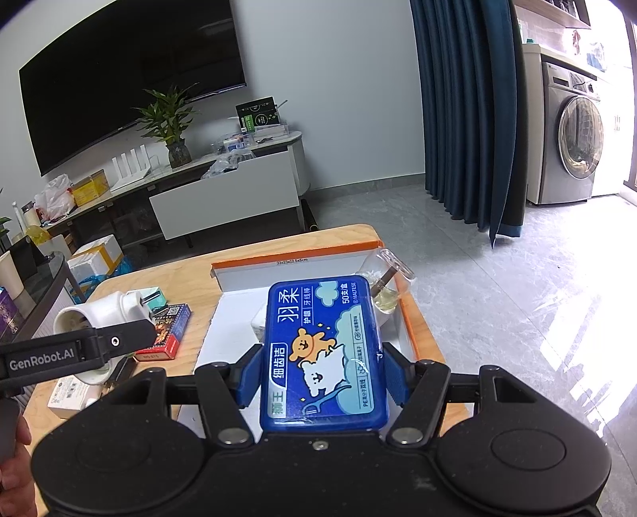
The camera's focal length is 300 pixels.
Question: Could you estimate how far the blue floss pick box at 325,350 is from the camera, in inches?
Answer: 5.0 inches

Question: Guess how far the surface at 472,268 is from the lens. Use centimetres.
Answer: 98.0 centimetres

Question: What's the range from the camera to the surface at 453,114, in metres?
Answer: 1.053 metres

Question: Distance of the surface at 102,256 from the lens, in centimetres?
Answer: 105.7 centimetres

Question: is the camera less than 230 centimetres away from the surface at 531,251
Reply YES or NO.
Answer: YES

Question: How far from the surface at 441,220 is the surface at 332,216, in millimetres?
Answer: 548 millimetres

